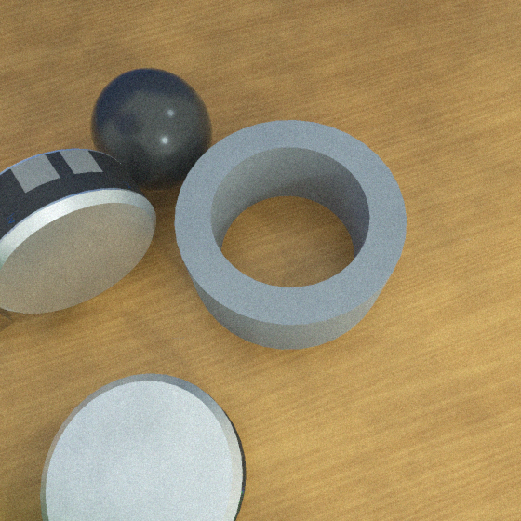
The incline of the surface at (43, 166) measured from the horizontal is 14°.
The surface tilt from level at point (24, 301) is 90°.
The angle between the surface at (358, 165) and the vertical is 90°.
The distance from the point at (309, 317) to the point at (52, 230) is 114 mm.
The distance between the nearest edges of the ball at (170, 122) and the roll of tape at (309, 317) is 8 mm.
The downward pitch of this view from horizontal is 67°.
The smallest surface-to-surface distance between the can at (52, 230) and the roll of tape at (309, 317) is 12 mm.
